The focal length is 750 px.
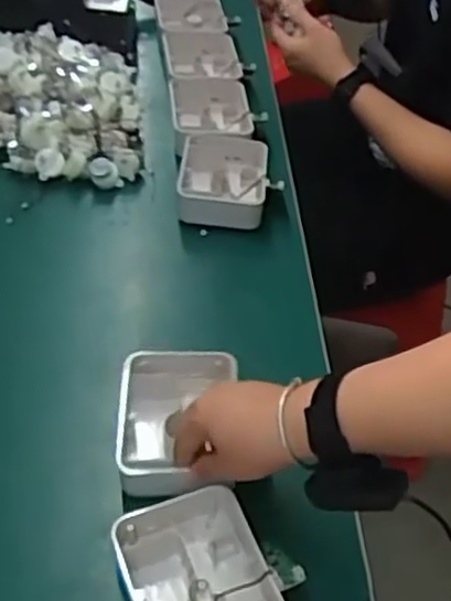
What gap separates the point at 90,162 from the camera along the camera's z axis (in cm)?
89.9

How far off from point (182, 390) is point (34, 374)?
14.5 cm

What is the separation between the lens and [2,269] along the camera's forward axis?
806 millimetres

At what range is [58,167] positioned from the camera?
35.34 inches

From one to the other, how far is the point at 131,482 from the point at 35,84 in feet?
1.802

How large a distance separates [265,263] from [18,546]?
0.399 meters

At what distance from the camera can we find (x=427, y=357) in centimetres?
46.2

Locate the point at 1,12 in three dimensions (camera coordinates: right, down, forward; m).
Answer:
(-0.282, -0.369, 1.032)

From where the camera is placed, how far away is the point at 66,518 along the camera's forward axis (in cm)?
63.3

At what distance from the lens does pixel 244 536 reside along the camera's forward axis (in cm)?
58.2

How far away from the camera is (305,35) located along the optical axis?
0.953m

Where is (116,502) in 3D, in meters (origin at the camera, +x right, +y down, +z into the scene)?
(-0.089, 0.170, 0.642)

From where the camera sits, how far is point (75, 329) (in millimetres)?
769

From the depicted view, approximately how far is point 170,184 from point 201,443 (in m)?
0.406

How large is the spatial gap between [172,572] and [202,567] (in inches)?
0.98

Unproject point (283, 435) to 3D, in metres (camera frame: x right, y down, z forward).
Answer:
(0.042, 0.094, 0.521)

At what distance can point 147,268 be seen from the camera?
0.832m
